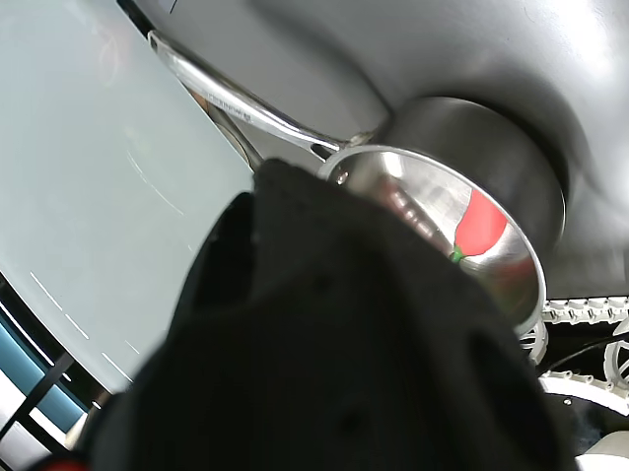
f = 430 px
what is distance of the spot at column 127, row 123 to the camera
Report lengths in m. Leave out the unit.

0.543

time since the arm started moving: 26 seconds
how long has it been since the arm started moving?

26 seconds

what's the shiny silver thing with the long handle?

a metal saucepan

Give me the depth of the red toy chilli at column 480, row 224. Report lengths in m. Leave out the unit.

0.356

How much farther from the viewer is the spot at column 306, row 14 than the spot at column 610, row 389, in m? Leave out the unit.

0.091

Please tell me the depth of the steel pan at column 482, row 138 as seen from the camera. Report lengths in m. Leave out the unit.

0.262

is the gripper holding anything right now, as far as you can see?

nothing that can be seen

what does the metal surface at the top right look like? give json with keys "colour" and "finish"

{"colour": "grey", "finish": "slightly shiny"}

